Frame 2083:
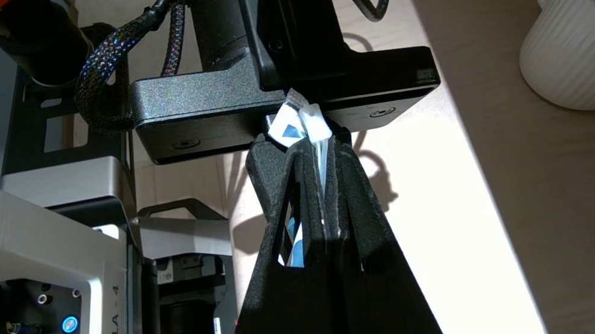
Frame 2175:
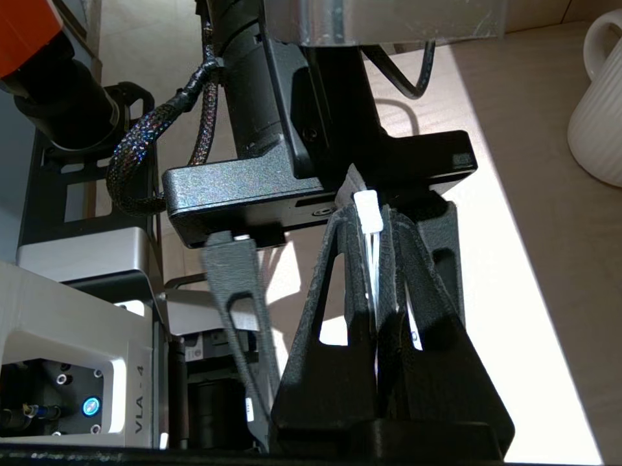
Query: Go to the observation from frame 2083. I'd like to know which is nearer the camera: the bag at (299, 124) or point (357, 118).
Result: the bag at (299, 124)
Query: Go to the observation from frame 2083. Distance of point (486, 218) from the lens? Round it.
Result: 0.30m
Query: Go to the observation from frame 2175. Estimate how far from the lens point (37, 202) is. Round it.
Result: 0.51m
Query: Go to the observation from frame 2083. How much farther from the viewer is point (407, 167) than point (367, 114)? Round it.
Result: 0.15m
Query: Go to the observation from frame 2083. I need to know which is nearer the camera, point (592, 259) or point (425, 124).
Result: point (592, 259)
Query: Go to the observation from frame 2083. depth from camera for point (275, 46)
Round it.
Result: 0.14m
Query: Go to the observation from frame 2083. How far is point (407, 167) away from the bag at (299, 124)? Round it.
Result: 0.20m
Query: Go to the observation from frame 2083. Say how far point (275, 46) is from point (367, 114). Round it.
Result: 0.05m
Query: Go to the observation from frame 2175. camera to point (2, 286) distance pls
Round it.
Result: 0.26m
